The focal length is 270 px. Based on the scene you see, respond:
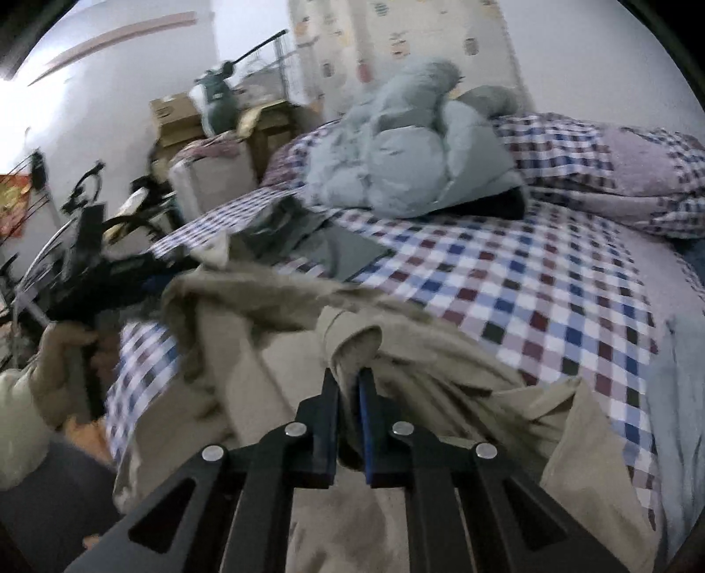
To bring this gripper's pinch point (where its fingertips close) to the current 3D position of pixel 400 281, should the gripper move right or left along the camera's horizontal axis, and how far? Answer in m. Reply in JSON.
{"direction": "right", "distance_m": 0.069}

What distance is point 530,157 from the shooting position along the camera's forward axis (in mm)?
482

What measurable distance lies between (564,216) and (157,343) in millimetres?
804

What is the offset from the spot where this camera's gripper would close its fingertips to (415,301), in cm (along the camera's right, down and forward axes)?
(7.9, -4.2, 18.2)

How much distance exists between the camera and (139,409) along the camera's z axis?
233 mm

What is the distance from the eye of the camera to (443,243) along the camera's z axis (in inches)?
16.00

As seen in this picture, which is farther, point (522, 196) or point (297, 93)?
point (297, 93)

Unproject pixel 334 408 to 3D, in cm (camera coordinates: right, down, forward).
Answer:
(-0.4, 3.5, 8.7)

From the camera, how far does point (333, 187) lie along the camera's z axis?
1.921 ft

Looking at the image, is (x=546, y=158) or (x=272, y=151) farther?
(x=272, y=151)

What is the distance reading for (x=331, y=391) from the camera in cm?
9.6

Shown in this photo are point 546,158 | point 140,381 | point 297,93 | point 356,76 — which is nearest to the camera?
point 140,381

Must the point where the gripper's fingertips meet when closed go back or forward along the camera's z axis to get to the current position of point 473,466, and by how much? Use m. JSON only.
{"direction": "back", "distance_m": 0.071}

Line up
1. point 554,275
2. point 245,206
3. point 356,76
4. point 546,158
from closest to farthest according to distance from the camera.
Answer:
point 554,275 < point 546,158 < point 245,206 < point 356,76

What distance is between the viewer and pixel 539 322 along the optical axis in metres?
0.251

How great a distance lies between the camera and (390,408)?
88mm

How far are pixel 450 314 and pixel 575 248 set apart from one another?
31.7cm

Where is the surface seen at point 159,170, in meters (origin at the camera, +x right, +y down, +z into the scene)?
(-1.214, -0.876, 1.275)

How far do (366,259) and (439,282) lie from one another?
12.3 cm

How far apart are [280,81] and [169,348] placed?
1.733m

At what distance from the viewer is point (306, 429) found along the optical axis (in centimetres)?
7.6

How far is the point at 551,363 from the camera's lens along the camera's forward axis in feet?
0.691

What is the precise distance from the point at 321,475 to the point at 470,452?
43mm

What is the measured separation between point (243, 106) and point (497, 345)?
1.853 meters

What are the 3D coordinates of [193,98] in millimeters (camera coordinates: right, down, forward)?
(-981, -1328, 1133)

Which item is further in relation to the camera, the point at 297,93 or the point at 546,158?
the point at 297,93

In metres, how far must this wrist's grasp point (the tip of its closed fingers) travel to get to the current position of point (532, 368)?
0.197
